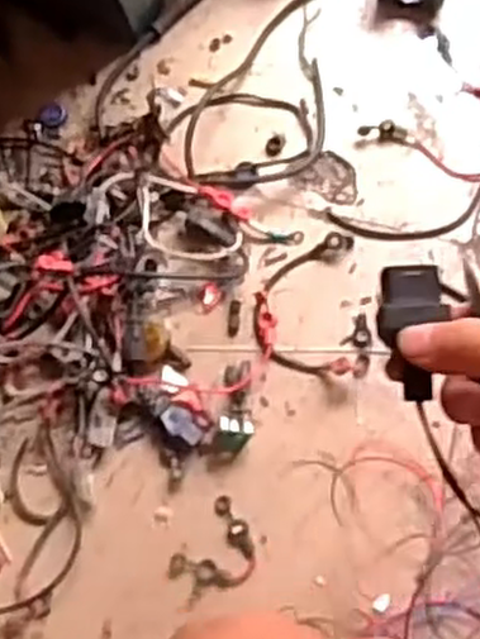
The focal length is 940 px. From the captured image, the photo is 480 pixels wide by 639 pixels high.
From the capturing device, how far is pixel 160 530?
2.694 feet

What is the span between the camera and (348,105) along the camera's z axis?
0.896 m

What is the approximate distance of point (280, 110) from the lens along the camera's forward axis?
902 millimetres

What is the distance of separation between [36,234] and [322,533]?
373 millimetres

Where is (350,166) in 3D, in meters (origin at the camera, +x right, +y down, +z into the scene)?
(0.104, -0.146, 0.881)

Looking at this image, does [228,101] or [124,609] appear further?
[228,101]

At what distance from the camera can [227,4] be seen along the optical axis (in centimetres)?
93.8

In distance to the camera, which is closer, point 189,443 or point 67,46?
point 189,443

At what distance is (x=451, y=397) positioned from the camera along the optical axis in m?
0.379

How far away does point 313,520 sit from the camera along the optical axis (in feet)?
2.673

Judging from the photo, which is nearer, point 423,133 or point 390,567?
point 390,567

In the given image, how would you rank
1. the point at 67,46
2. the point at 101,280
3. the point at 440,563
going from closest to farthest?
1. the point at 440,563
2. the point at 101,280
3. the point at 67,46

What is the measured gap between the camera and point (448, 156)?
0.869 m

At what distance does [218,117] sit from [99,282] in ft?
0.653

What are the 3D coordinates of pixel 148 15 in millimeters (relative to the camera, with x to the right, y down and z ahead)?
(-91, -301, 917)

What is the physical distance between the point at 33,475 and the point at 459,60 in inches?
21.61

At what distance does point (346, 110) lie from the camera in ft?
2.939

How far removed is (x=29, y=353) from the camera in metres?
0.863

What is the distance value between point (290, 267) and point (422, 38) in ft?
0.885

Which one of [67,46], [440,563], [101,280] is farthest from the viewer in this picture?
[67,46]

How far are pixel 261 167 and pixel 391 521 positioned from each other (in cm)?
34.3

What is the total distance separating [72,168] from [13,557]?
350 mm

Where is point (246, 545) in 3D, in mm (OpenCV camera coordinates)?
(6, 187, 807)
